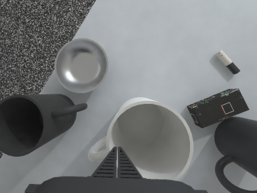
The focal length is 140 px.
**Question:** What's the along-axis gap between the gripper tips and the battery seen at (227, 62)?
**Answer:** 112 millimeters

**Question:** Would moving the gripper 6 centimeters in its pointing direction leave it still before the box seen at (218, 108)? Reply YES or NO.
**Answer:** YES

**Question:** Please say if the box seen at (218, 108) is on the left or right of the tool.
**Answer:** right

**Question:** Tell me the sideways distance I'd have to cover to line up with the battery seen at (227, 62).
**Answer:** right 177 millimeters

